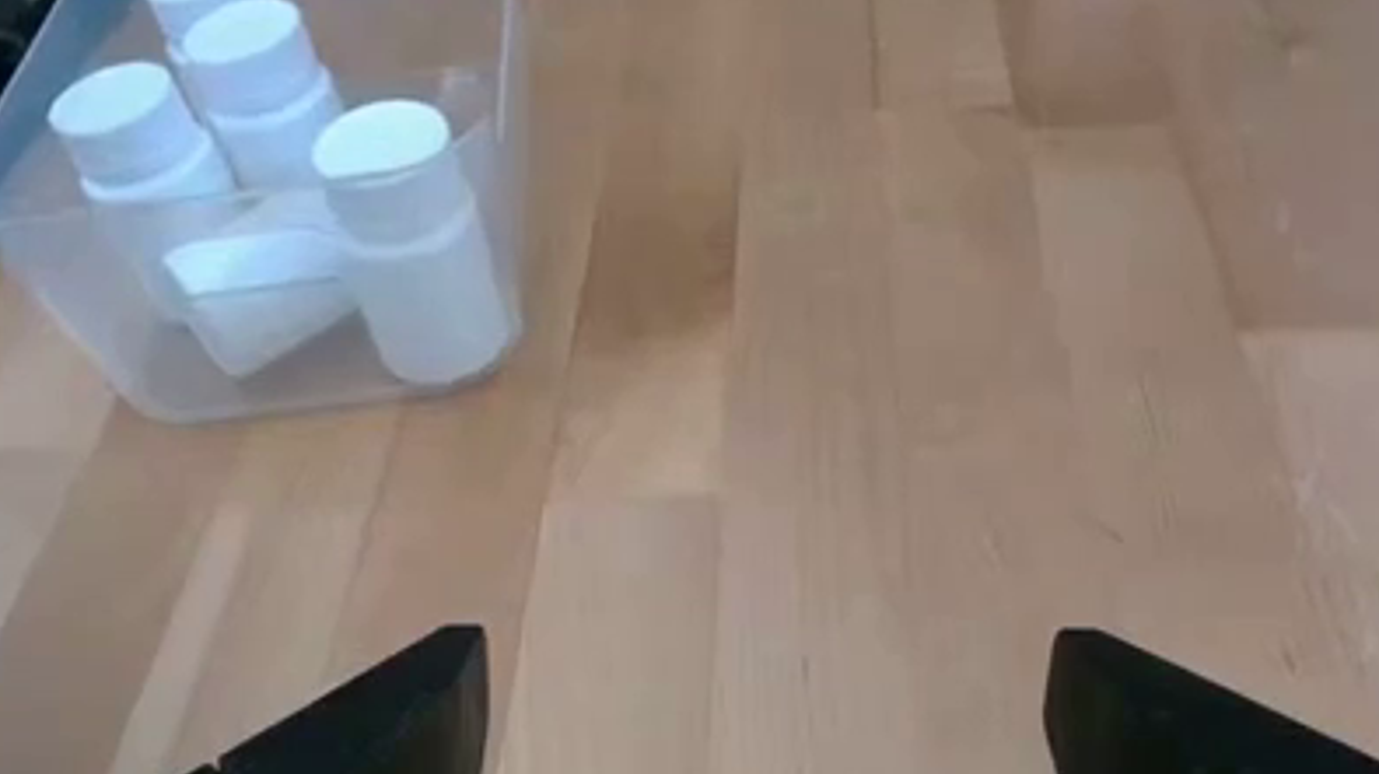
Q1. teleop here, will the white bottle @ 421,278 fit between the pads at 9.2 cm open? Yes or no?
A1. yes

Q2. Could you tell me how long the white bottle @ 421,278 is in the real world? In centimeters, please.
A2. 7.8 cm

Q3. How far does the camera sit from the white bottle @ 421,278? In centimeters, please.
A3. 30.1 cm

